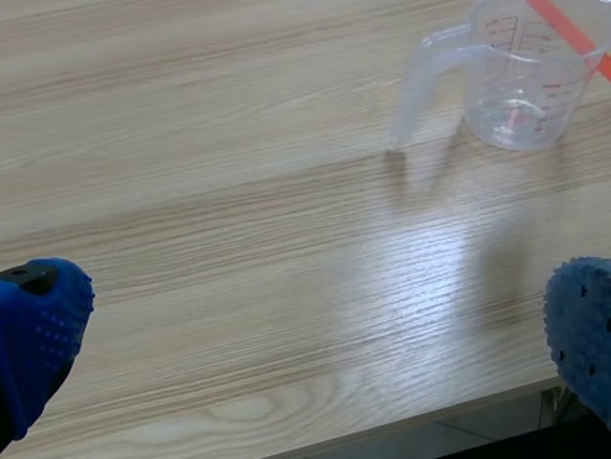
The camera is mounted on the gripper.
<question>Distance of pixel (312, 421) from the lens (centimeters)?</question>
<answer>Estimated at 30.7 cm.</answer>
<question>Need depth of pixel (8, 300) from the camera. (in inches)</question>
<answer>About 3.3 in.</answer>
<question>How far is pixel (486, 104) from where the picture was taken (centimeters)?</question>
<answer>41.3 cm from the camera.</answer>
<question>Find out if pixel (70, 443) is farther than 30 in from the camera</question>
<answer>No</answer>
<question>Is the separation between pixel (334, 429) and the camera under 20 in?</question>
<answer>Yes</answer>
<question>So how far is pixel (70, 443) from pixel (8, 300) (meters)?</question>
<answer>Straight line: 0.255 m.</answer>
